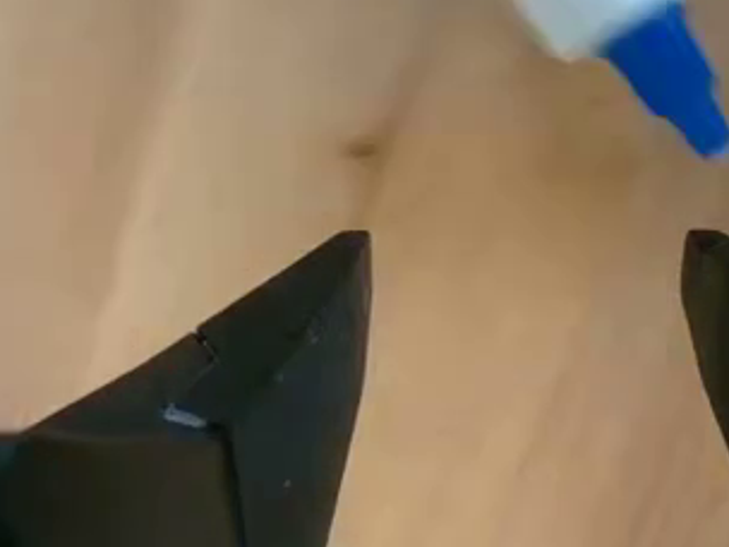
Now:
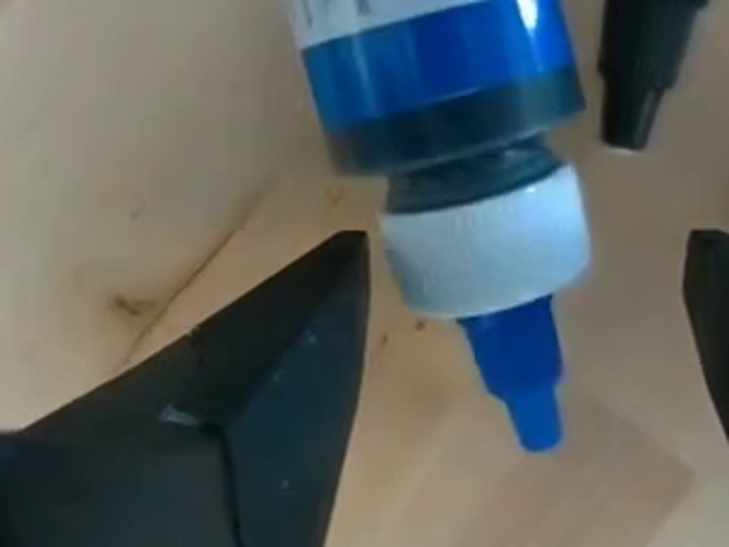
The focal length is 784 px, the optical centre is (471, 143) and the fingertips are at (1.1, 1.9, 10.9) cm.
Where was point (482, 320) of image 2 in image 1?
[624, 48]
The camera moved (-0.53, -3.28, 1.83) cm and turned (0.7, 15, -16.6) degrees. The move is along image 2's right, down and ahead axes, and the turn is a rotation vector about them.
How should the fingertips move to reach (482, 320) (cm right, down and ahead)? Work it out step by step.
Match in image 1: (624, 48)
Lens distortion: small
With the camera's turn undone = (624, 48) rotated by (-0.7, -15, 16.6) degrees = (438, 77)
Disparity in y = 77 - 320 = -243 px
Pixels from centre = 77 - 143 = -66 px
Depth = (focal length * move down - pixels from centre * move ahead) / disparity = (784 * (-3.28) - (-66) * 1.83) / (-243) = (-2571.52 - (-120.78)) / (-243) = -2450.74 / (-243) = 10.1 cm
Right of the camera = (x - centre x) * depth / focal length = (482 - 471) * 10.1 / 784 = 0.1 cm
Down from the camera = (y - centre y) * depth / focal length = (320 - 143) * 10.1 / 784 = 2.3 cm
Offset = (right, down, depth) - fingertips = (0.1, 2.3, 10.1) - (1.1, 1.9, 10.9) = (-1.0, 0.4, -0.8) cm
Between the fingers? yes
